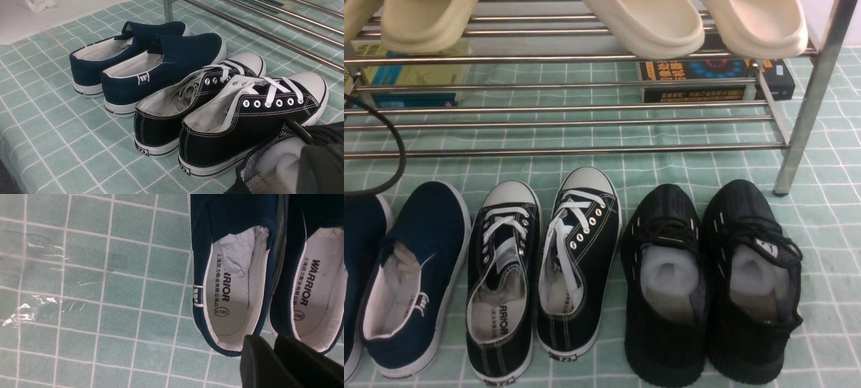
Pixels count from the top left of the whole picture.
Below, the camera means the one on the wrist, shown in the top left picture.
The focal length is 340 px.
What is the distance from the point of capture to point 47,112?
0.591 m

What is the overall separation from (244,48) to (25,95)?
439mm

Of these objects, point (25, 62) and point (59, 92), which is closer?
point (59, 92)

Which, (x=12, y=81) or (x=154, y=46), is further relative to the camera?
(x=12, y=81)

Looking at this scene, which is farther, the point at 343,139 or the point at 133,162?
the point at 133,162

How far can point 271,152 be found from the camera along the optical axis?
412mm

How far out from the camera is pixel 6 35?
0.841 m

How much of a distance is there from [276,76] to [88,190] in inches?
15.24

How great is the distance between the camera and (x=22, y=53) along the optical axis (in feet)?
2.453

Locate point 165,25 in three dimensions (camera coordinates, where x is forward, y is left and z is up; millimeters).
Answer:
(680, 14, 143)

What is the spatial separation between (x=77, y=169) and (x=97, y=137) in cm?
6.3

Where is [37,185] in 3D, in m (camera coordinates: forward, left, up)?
(0.475, 0.183, -0.120)

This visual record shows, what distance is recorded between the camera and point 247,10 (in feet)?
2.770

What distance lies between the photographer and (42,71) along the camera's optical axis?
2.265 ft

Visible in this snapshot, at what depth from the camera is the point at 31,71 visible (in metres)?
0.693

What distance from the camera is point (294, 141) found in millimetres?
387

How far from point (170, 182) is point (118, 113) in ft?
0.531
